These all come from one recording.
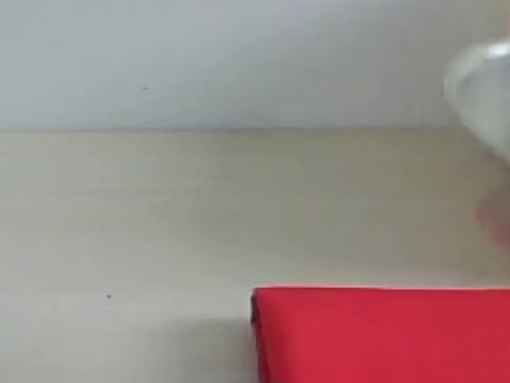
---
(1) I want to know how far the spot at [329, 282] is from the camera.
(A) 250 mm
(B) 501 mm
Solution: B
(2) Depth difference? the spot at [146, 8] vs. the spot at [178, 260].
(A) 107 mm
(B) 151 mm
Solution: A
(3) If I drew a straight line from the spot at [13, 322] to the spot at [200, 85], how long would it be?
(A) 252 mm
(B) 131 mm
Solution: A
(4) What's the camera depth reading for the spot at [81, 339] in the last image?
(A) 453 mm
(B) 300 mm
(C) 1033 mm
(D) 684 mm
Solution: A
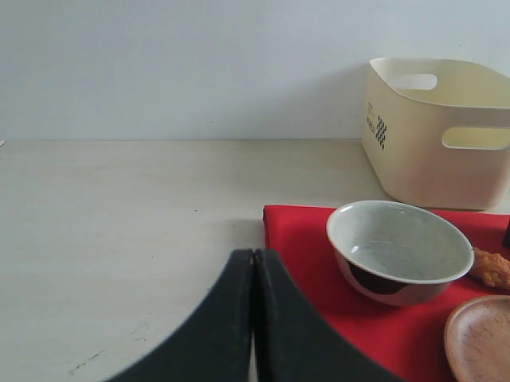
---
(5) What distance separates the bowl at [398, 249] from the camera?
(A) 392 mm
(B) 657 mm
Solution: A
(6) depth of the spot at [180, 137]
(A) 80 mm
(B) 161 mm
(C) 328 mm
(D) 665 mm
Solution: D
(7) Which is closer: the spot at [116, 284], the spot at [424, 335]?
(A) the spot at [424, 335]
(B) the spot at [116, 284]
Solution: A
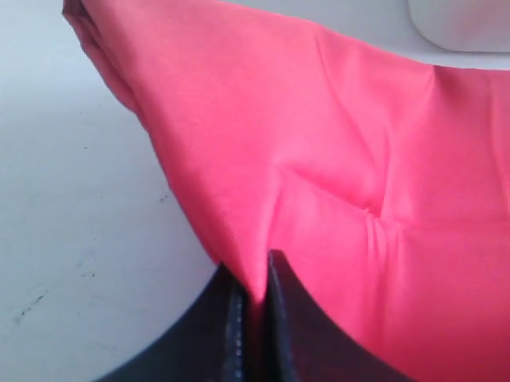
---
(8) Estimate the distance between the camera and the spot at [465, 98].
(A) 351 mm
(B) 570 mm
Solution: A
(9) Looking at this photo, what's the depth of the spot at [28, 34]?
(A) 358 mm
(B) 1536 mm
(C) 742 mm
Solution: A
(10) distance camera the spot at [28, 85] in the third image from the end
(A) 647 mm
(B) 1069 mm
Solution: A
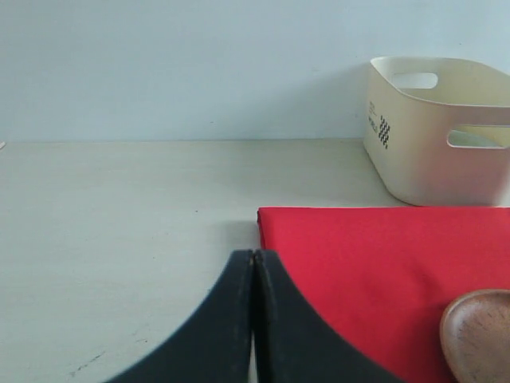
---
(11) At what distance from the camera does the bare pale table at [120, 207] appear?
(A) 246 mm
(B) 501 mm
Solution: B
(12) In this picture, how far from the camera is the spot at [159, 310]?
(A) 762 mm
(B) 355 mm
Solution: B
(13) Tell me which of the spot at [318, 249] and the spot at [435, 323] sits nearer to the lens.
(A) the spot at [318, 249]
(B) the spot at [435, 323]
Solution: B
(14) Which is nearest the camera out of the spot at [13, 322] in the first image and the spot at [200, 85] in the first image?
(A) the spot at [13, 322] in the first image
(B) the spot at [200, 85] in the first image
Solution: A
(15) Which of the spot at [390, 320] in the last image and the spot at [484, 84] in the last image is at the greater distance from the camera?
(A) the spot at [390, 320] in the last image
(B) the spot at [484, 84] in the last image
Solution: B
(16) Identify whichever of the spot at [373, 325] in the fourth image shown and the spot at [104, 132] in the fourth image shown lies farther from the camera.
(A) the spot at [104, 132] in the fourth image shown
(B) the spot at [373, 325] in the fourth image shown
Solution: A
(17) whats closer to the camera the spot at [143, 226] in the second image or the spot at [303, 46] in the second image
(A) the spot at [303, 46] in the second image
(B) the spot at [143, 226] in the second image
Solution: B
